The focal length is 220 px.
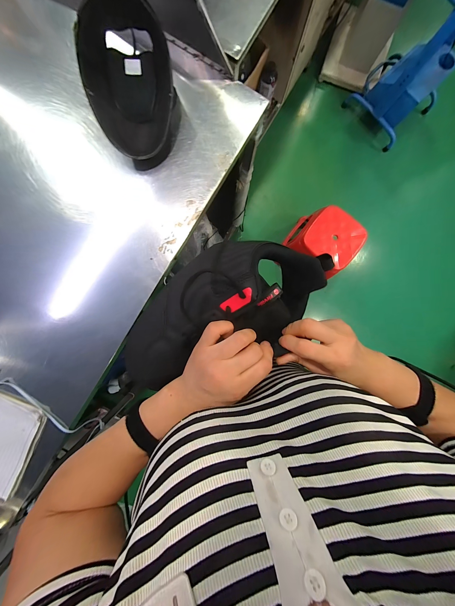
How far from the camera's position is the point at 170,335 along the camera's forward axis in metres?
0.272

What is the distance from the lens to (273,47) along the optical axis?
3.301 ft

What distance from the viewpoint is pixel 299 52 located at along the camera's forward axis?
1.036 metres

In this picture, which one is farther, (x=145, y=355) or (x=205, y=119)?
(x=205, y=119)

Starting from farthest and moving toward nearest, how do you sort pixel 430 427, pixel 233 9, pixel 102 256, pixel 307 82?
pixel 102 256
pixel 307 82
pixel 233 9
pixel 430 427

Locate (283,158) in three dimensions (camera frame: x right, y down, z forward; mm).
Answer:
(364, -947, 1426)

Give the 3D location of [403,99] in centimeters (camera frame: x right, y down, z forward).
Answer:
(96.5, -111.8, 119.4)

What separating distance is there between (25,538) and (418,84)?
81.39 inches

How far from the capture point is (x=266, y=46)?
3.286 ft

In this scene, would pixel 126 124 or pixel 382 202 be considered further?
pixel 382 202

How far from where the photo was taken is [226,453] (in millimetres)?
180

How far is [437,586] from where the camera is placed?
122 millimetres

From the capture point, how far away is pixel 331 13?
134.1cm

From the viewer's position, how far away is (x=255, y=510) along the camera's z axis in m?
0.150

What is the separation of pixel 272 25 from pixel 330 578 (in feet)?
5.150

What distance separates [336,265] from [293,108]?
1.196m

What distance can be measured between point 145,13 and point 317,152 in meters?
1.332

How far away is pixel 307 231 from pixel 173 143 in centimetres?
76.0

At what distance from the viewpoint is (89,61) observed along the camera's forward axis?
1.446ft

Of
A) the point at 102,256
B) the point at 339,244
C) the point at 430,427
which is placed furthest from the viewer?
the point at 102,256

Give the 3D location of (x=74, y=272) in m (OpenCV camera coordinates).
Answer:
(-1.167, -0.231, 1.653)

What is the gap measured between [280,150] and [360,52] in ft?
2.201

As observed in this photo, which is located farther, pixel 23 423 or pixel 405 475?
pixel 23 423
